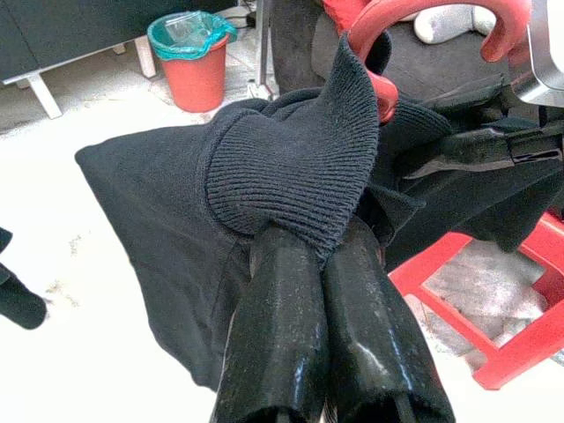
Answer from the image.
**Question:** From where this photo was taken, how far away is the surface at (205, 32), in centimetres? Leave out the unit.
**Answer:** 109.2

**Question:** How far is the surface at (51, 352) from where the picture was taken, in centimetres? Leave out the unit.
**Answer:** 76.0

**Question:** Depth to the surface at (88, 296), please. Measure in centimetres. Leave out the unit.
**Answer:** 84.0

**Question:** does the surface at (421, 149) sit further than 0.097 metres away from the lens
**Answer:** yes

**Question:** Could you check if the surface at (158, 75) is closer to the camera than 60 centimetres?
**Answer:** no

